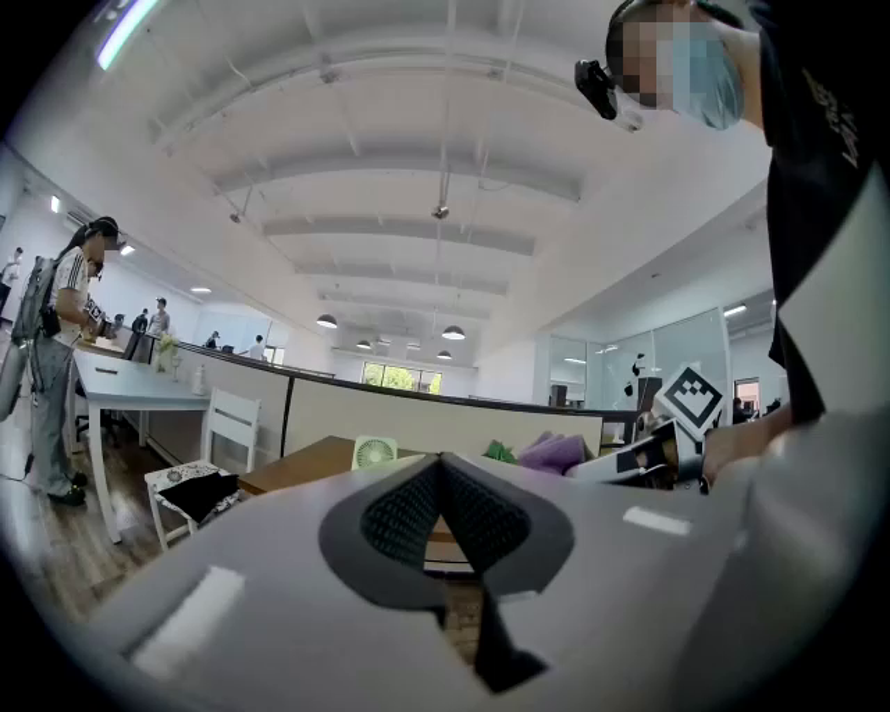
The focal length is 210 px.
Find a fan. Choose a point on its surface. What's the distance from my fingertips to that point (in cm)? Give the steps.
Where the fingertips would meet: at (454, 449), depth: about 11.0 cm
Fan: at (371, 452), depth: about 58.7 cm
Forward = object depth - fingertip depth = 58.7 - 11.0 = 47.7 cm
Right of the fingertips: about -21.6 cm
Down from the fingertips: about 25.1 cm
Straight-line distance = sqrt(forward^2 + right^2 + down^2) = sqrt(47.7^2 + (-21.6)^2 + 25.1^2) = 58.1 cm
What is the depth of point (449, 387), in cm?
562.1
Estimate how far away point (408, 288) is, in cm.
520.5
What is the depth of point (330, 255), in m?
4.157
